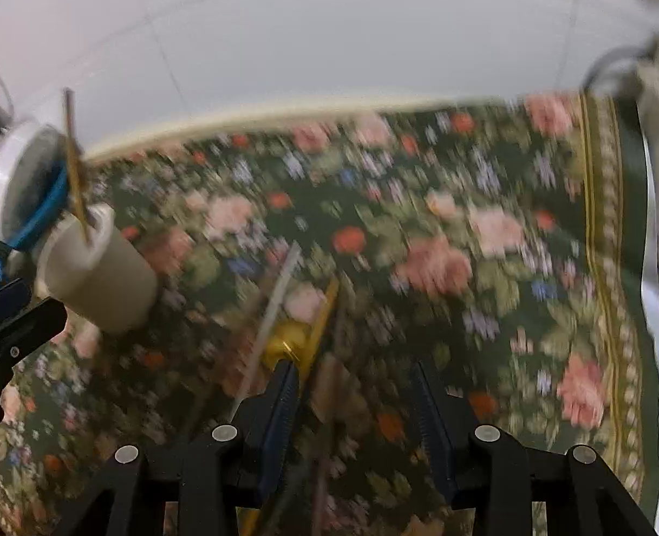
What distance separates pixel x=136, y=245 from the camera, in mm?
Answer:
Approximately 335 mm
Tell me: pixel x=236, y=279 or pixel x=158, y=115, which is nearer the camera?
Answer:
Pixel x=236, y=279
what is distance of pixel x=339, y=365 to the camera
Use mm.
Answer:
Approximately 229 mm
What's the straight distance from pixel x=463, y=247 over to pixel x=236, y=279, in mm?
Answer:
Approximately 200 mm
Could you estimate how far pixel x=235, y=477 is from the camera, in mm?
Answer:
Approximately 62 mm
Does pixel x=465, y=205 sit beyond the 700 mm mark from the camera?
Answer:
No
What's the distance to pixel x=463, y=247 from the camera position, in mm?
Answer:
Approximately 271 mm
